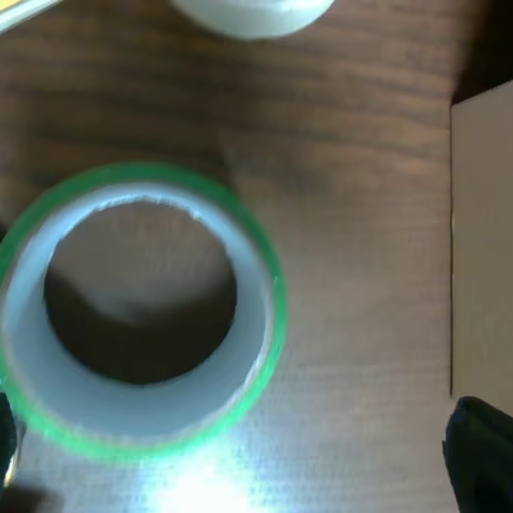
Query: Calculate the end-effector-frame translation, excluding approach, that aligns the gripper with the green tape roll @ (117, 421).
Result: 3 centimeters to the left, 3 centimeters down.
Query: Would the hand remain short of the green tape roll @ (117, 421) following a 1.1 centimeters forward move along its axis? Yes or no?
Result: Yes.
